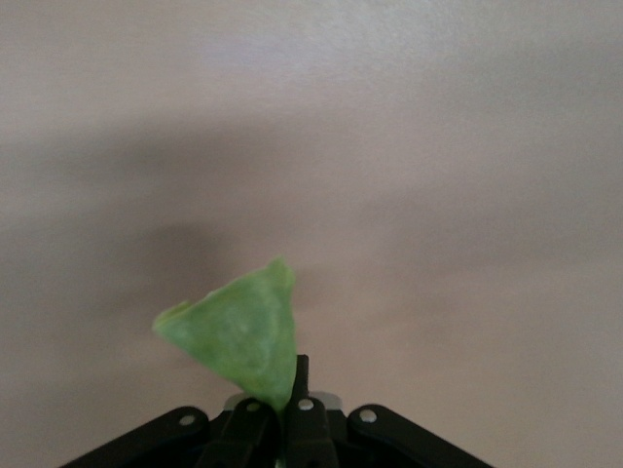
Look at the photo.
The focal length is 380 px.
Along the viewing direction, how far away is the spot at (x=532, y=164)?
9.2 inches
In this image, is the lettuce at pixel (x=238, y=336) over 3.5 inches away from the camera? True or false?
true
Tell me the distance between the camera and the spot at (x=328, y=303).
10.0 inches
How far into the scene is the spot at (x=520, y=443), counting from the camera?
12.8 inches
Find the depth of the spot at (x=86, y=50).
7.4 inches
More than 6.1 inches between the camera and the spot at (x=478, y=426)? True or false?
true
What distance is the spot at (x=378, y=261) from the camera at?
9.7 inches
